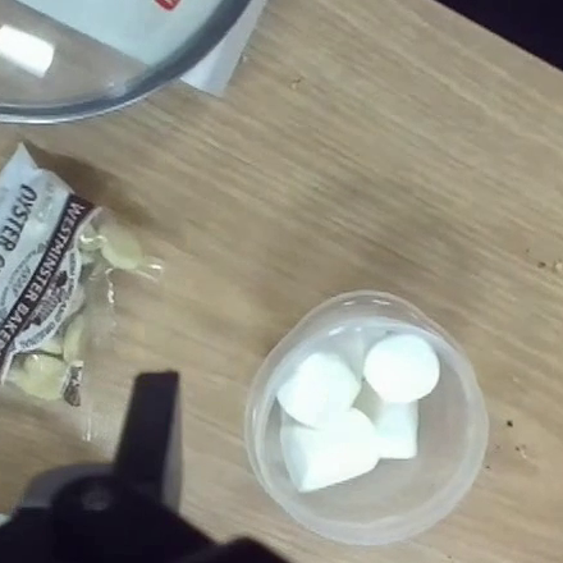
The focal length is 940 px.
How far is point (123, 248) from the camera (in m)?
0.371
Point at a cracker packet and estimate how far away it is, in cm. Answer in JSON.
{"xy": [8, 325], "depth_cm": 37.1}
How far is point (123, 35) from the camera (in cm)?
31.7
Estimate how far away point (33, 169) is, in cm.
37.4
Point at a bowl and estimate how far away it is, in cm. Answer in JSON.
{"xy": [378, 508], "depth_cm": 37.9}
